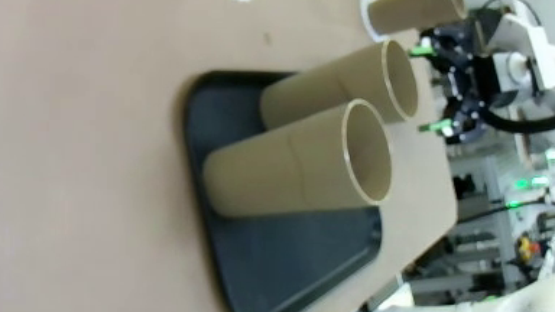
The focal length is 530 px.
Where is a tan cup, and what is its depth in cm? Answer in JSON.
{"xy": [325, 161], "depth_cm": 39.1}
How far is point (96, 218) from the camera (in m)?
0.361
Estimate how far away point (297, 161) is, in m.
0.405
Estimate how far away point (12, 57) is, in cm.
31.7
